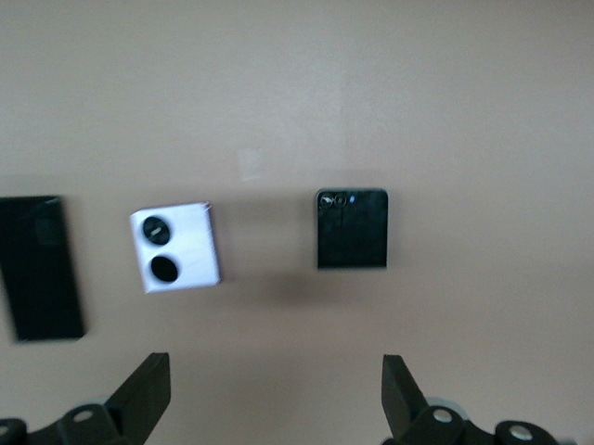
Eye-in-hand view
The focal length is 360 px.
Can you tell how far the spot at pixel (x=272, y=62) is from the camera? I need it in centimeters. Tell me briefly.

34.3 cm or so.

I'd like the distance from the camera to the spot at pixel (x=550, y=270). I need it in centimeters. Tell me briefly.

Roughly 39.1 cm.

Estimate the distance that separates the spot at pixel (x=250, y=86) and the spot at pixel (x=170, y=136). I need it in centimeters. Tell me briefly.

Best guess: 9.3 cm.

